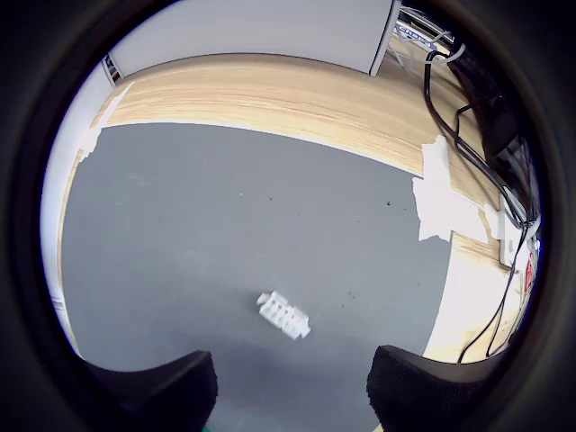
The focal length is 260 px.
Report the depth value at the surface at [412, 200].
15.3 centimetres.
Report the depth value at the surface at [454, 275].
14.0 centimetres.
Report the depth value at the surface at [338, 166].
15.7 centimetres.
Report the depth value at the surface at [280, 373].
12.8 centimetres.
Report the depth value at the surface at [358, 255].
14.5 centimetres.
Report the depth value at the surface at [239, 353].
13.1 centimetres.
